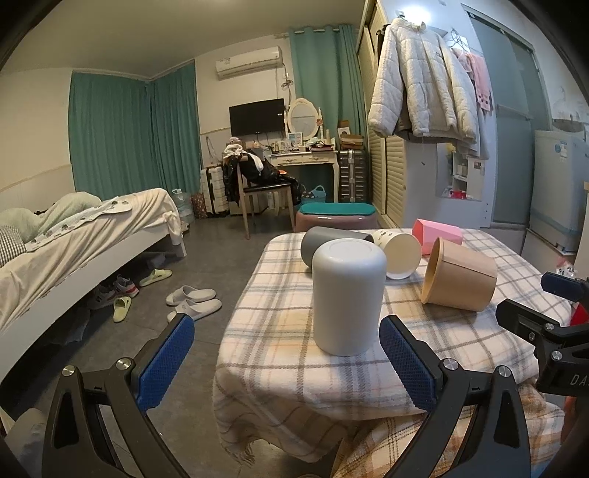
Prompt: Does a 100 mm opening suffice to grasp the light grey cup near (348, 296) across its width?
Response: yes

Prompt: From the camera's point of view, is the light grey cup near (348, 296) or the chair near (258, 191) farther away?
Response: the chair

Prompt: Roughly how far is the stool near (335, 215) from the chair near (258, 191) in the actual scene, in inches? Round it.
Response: 46 in

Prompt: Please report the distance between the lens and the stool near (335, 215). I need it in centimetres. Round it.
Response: 82 cm

